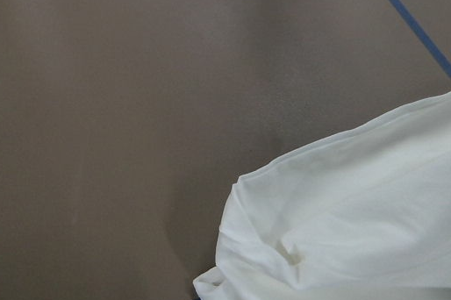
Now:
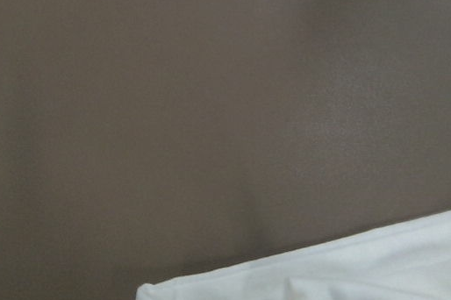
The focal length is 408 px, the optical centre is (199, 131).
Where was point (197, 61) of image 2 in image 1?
[209, 57]
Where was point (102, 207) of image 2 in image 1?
[178, 149]
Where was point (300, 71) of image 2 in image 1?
[271, 52]
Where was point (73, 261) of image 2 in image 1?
[172, 180]
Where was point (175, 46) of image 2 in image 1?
[192, 49]
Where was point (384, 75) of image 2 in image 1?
[320, 46]
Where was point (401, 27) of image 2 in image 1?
[323, 17]
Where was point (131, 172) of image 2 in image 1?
[189, 126]
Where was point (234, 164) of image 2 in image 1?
[248, 111]
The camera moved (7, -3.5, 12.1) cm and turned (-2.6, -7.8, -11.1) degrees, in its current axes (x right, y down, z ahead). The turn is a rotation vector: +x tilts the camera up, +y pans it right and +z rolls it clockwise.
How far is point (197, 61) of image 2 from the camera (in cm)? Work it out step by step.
Match in image 1: (209, 57)
Lens distortion: small
Without the rotation = (209, 57) rotated by (2.6, 7.8, 11.1) degrees = (281, 45)
Disparity in x = 281 − 197 = 84 px
Pixels from centre = 281 − 199 = 82 px
Depth = (focal length × move right − pixels from centre × move ahead) ÷ disparity = (408 × 7 − 82 × 12.1) ÷ 84 = (2856 − 992.2) ÷ 84 = 1863.8 ÷ 84 = 22.2 cm
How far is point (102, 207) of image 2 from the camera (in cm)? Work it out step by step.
Match in image 1: (178, 149)
Lens distortion: small
Without the rotation = (178, 149) rotated by (2.6, 7.8, 11.1) degrees = (232, 132)
Disparity in x = 232 − 102 = 130 px
Pixels from centre = 232 − 199 = 33 px
Depth = (focal length × move right − pixels from centre × move ahead) ÷ disparity = (408 × 7 − 33 × 12.1) ÷ 130 = (2856 − 399.3) ÷ 130 = 2456.7 ÷ 130 = 18.9 cm
